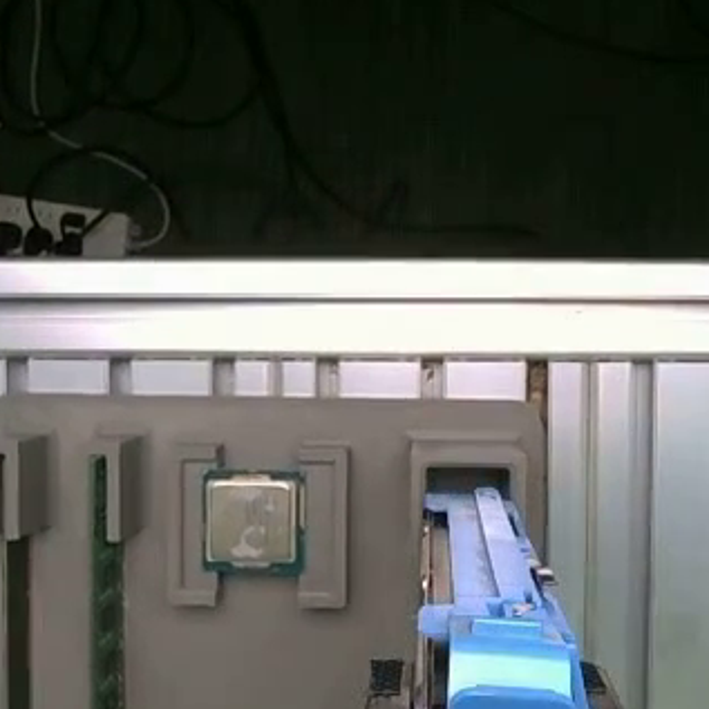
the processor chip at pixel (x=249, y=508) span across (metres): 0.035
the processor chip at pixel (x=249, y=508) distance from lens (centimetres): 31.8
